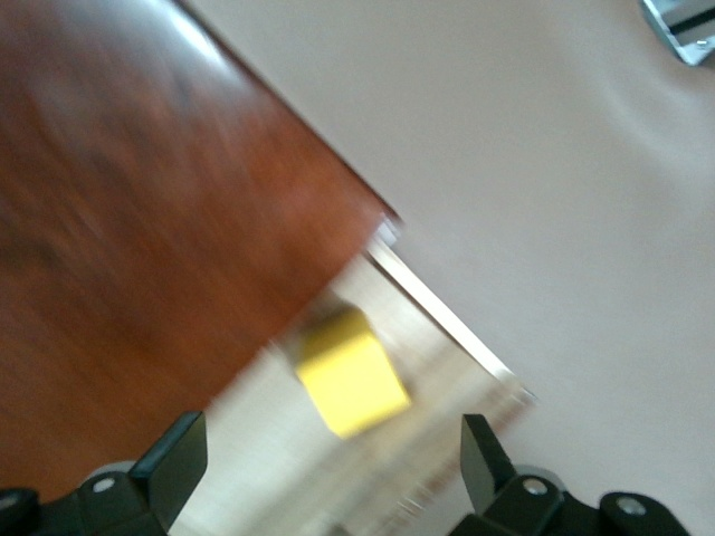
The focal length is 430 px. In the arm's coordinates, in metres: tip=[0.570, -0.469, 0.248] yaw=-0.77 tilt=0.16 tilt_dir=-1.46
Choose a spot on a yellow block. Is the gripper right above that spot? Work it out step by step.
Yellow block: pixel (351, 374)
Going straight down, the gripper lands at: (324, 353)
Offset right in the picture ~ 0.015 m
Offset up in the picture ~ -0.014 m
Picture right, in the arm's axes = (cos(yaw), sin(yaw)) = (cos(-0.77), sin(-0.77)) = (0.718, -0.696)
Picture up, in the arm's axes = (-sin(yaw), cos(yaw)) = (0.696, 0.718)
Move = offset right * picture right + offset up * picture up = 0.015 * (0.718, -0.696) + (-0.014) * (0.696, 0.718) = (0.001, -0.020) m
New position = tip + move = (0.570, -0.469) + (0.001, -0.020) = (0.571, -0.489) m
Length of the move = sqrt(0.001**2 + (-0.020)**2) = 0.02002 m
Lined up (within 0.02 m)? 0.02002 >= 0.02, so no
